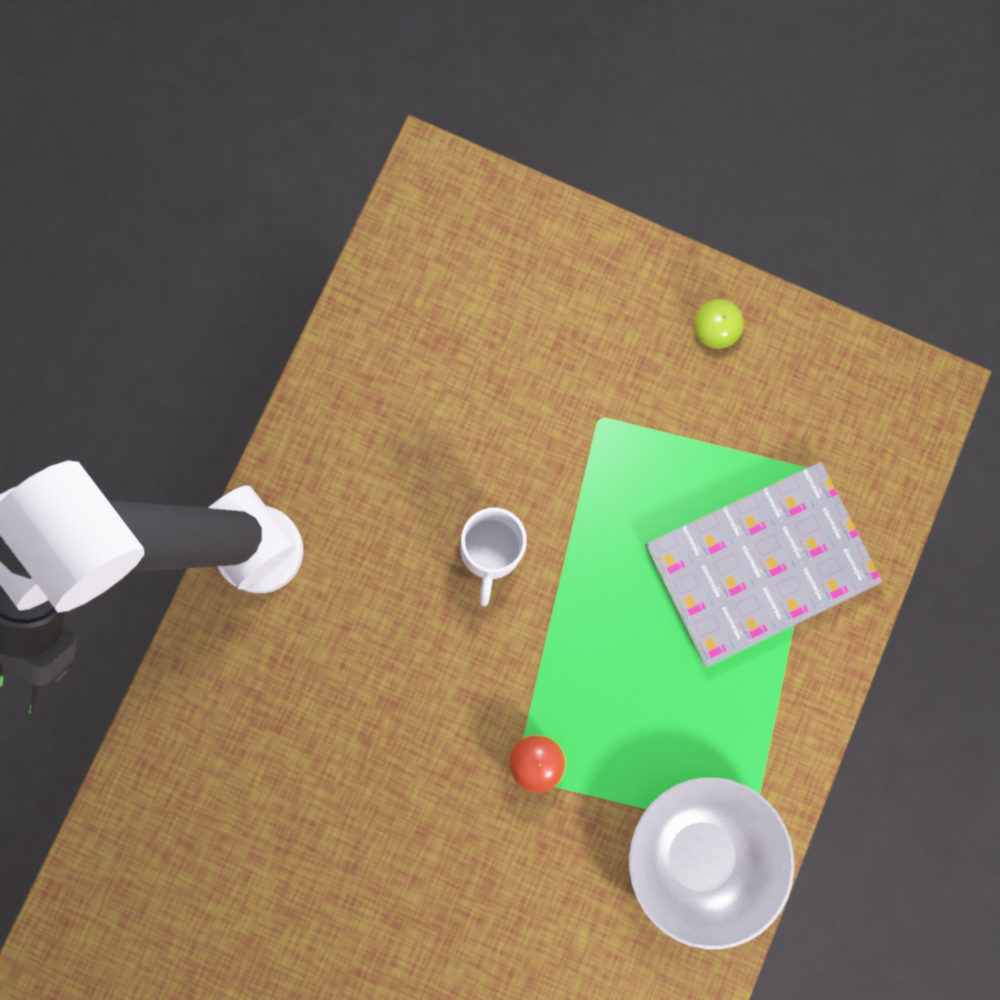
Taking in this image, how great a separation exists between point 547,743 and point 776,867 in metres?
0.302

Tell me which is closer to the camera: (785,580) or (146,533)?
(146,533)

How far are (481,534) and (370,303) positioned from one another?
1.055 feet

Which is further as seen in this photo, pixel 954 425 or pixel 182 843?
pixel 954 425

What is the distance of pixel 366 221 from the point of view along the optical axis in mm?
1597

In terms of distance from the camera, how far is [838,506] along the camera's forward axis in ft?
5.068

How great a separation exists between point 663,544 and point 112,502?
72.3 centimetres

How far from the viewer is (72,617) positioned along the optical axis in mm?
2405

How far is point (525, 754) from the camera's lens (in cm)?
145.0

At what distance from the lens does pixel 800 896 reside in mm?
2394

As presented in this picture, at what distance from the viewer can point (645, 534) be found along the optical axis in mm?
1553

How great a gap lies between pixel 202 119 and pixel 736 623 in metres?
1.655

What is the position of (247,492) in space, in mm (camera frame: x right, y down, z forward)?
(-275, -8, 1382)

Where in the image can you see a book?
(762,564)

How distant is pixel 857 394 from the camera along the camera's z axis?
1.595 meters

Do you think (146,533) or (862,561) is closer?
(146,533)

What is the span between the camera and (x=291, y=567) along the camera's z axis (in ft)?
4.893

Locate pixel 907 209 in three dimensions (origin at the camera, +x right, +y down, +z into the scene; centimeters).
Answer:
(84.1, -60.0, 261.7)
